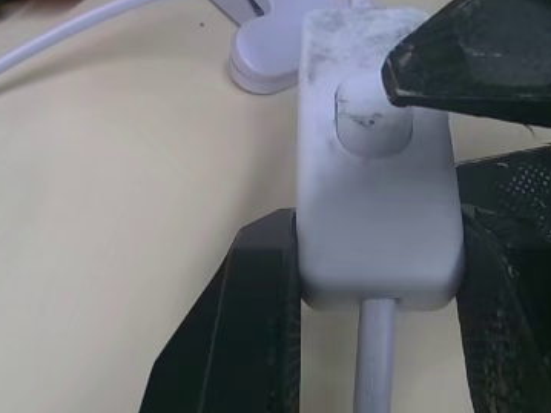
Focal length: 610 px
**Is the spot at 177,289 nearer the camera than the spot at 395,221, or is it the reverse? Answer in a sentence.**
Of the spot at 177,289 and the spot at 395,221, the camera is closer to the spot at 395,221.

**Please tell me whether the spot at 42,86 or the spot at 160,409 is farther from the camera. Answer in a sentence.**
When the spot at 42,86 and the spot at 160,409 are compared by camera distance, the farther is the spot at 42,86.

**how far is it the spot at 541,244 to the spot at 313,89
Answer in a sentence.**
The segment joining the spot at 541,244 and the spot at 313,89 has a length of 1.7 in.

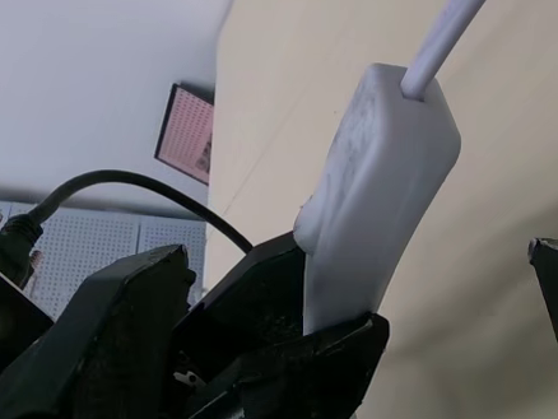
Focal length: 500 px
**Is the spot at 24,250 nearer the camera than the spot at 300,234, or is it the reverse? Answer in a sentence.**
Of the spot at 24,250 and the spot at 300,234, the camera is closer to the spot at 300,234.

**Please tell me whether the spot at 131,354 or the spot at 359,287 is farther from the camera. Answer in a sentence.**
When the spot at 131,354 and the spot at 359,287 are compared by camera distance, the farther is the spot at 359,287.

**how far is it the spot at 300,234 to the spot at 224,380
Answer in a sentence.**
The segment joining the spot at 300,234 and the spot at 224,380 has a length of 1.3 in.

